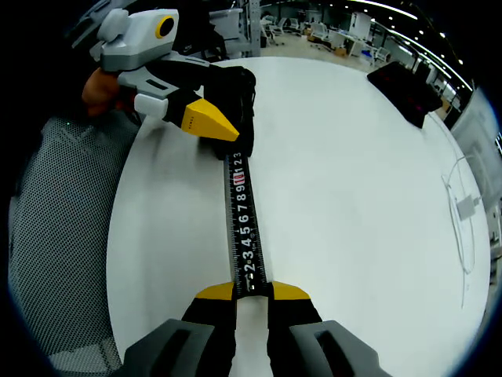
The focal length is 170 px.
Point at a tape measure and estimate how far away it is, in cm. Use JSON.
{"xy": [249, 276], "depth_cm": 10.6}
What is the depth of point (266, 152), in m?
0.173
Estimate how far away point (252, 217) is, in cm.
12.9
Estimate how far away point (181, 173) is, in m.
0.167
